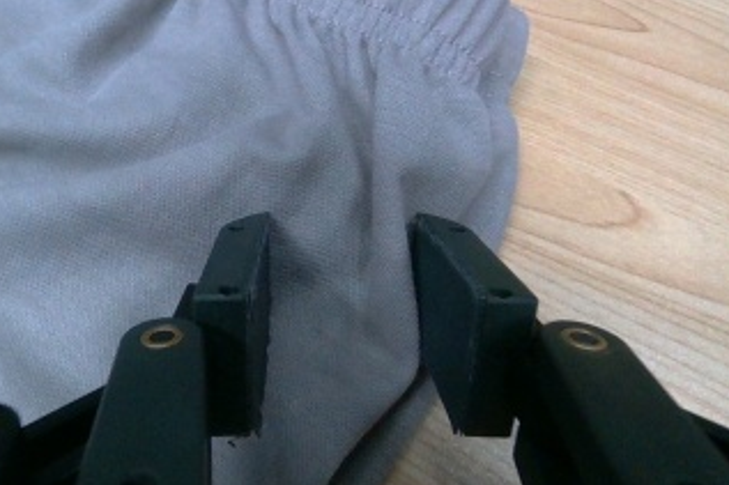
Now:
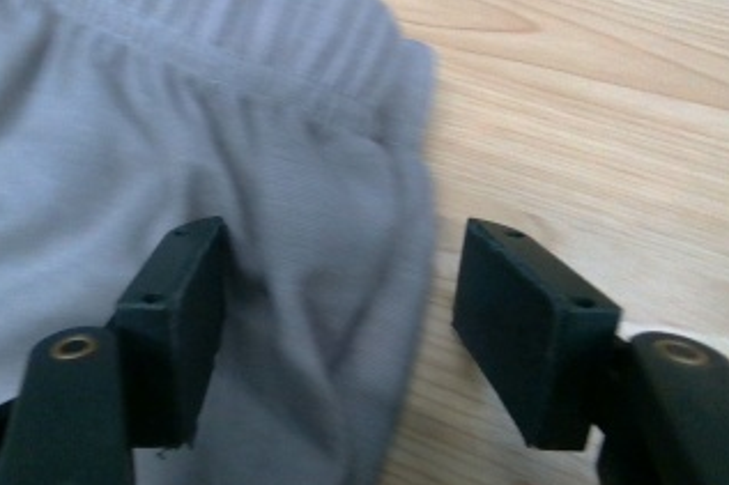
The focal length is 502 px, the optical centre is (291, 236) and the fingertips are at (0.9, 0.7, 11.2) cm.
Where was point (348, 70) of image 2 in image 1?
[461, 24]
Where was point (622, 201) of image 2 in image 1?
[715, 193]
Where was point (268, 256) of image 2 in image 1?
[376, 174]
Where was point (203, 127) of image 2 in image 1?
[322, 60]
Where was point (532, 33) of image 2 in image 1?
[641, 33]
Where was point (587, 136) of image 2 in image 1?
[685, 131]
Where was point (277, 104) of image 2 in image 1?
[391, 46]
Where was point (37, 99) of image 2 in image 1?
[166, 24]
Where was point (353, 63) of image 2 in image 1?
[466, 18]
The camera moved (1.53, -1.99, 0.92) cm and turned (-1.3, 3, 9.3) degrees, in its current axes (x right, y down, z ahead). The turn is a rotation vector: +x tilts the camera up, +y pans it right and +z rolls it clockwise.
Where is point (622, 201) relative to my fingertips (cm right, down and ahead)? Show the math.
In image 1: (715, 193)
Lens distortion: small
With the camera's turn undone = (715, 193) rotated by (1.3, -3, -9.3) degrees = (661, 120)
Shift in y = 120 − 201 = -81 px
Pixels from centre = 120 − 236 = -116 px
Depth = (focal length × move down − pixels from centre × move ahead) / shift = (502 × (-1.99) − (-116) × 0.92) / (-81) = (-998.98 − (-106.72)) / (-81) = -892.26 / (-81) = 11.0 cm
Right of the camera = (x − centre x) × depth / focal length = (622 − 291) × 11.0 / 502 = 7.3 cm
Down from the camera = (y − centre y) × depth / focal length = (201 − 236) × 11.0 / 502 = -0.8 cm
Offset = (right, down, depth) − fingertips = (7.3, -0.8, 11.0) − (0.9, 0.7, 11.2) = (6.4, -1.5, -0.2) cm
Between the fingers? no
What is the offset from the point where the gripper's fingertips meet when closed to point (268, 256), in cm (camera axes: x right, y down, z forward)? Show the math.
In image 1: (376, 174)
Lens distortion: small
With the camera's turn undone = (376, 174) rotated by (1.3, -3, -9.3) degrees = (338, 152)
Shift in y = 152 − 256 = -104 px
Pixels from centre = 152 − 236 = -84 px
Depth = (focal length × move down − pixels from centre × move ahead) / shift = (502 × (-1.99) − (-84) × 0.92) / (-104) = (-998.98 − (-77.28)) / (-104) = -921.7 / (-104) = 8.9 cm
Right of the camera = (x − centre x) × depth / focal length = (268 − 291) × 8.9 / 502 = -0.4 cm
Down from the camera = (y − centre y) × depth / focal length = (256 − 236) × 8.9 / 502 = 0.4 cm
Offset = (right, down, depth) − fingertips = (-0.4, 0.4, 8.9) − (0.9, 0.7, 11.2) = (-1.3, -0.3, -2.3) cm
Between the fingers? maybe
